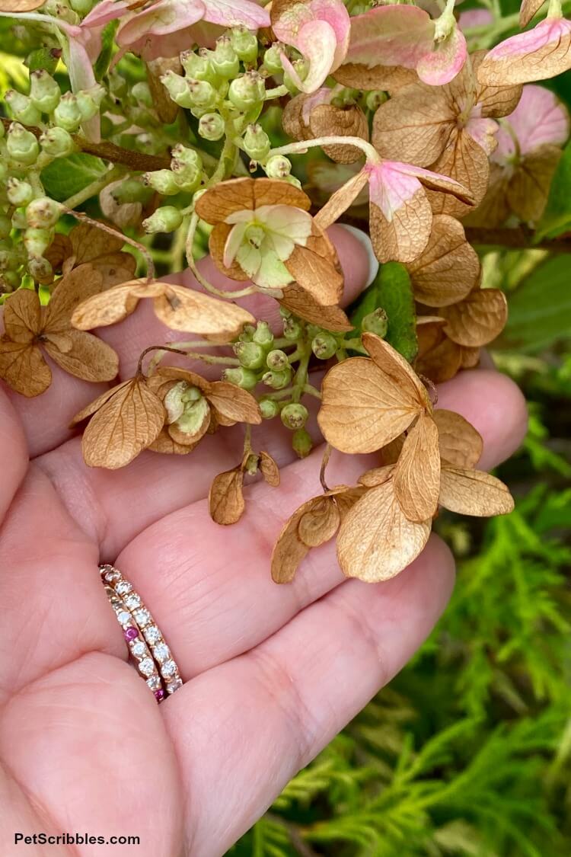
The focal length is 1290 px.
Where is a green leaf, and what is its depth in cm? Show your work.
Position in the image: (393, 305)
Edges: (379, 266), (409, 361)
Apparent size = sqrt((409 - 379)^2 + (361 - 266)^2) = 100 px
Actual size ≈ 1.5 cm
Distance = focal length * actual size / apparent size = 1290 * 1.5 / 100 = 19.4 cm
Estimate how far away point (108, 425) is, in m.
0.187
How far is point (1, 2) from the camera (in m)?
0.161
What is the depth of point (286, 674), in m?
0.224
